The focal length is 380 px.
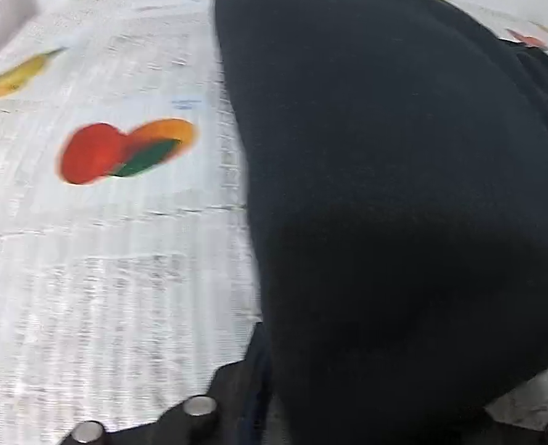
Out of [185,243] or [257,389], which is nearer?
[257,389]

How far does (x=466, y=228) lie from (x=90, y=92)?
0.847ft

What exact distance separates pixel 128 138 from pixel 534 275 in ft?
0.67

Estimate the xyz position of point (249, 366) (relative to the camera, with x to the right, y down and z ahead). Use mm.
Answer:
(-7, 37, 92)

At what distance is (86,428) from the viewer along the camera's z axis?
0.224 feet

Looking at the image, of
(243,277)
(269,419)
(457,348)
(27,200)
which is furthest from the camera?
(27,200)

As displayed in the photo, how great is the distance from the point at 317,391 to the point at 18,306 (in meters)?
0.13

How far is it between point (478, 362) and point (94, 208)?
0.17 meters

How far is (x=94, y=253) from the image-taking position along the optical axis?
5.98 inches

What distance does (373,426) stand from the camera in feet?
0.22

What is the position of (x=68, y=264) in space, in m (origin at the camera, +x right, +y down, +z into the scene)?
(-0.090, 0.017, 0.147)

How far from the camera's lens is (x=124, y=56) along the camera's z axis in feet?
0.89

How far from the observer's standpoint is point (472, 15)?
43.0cm

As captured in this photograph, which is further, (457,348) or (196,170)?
(196,170)

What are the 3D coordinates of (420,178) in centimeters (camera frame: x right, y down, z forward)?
(3.1, -1.0, 7.6)

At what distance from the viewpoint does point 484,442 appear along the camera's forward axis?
0.06 metres

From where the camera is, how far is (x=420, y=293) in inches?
2.80

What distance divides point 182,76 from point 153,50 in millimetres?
60

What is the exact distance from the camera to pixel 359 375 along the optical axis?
0.07m

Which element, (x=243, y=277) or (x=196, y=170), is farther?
(x=196, y=170)

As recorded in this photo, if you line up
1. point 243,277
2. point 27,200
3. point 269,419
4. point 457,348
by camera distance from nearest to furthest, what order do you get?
point 457,348 → point 269,419 → point 243,277 → point 27,200

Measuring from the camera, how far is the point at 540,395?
11.0 centimetres

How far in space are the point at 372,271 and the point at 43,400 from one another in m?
0.12
